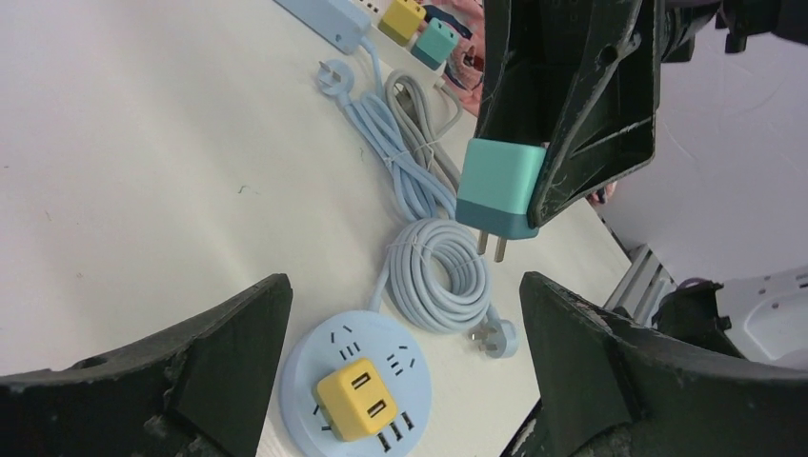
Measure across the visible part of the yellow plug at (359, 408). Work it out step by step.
Actual size ≈ 3.9 cm
Edge pixels: (339, 370), (373, 433)
Size in pixels = √((373 - 339)² + (433 - 370)²) = 72 px
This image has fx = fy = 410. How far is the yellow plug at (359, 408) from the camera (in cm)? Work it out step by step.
Depth = focal length × actual size / size in pixels = 410 × 3.9 / 72 = 22.2 cm
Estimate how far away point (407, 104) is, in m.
0.47
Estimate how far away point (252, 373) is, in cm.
11.1
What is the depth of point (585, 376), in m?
0.09
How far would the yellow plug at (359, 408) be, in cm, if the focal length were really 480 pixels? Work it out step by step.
Depth = focal length × actual size / size in pixels = 480 × 3.9 / 72 = 26.0 cm
